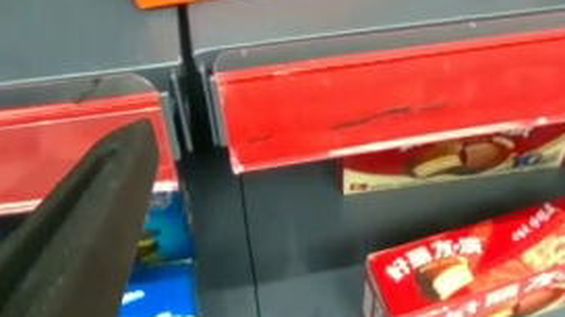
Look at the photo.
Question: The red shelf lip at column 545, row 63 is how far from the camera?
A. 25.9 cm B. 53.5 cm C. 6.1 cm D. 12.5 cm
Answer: A

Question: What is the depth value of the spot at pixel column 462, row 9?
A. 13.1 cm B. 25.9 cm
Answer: B

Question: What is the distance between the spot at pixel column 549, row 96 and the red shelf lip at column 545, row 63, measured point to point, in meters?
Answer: 0.015 m

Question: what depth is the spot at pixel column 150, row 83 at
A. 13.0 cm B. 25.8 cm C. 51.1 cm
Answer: B

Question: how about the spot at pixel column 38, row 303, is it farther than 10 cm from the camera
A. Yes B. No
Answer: B

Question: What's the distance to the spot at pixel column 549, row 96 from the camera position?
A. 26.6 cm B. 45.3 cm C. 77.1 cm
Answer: A

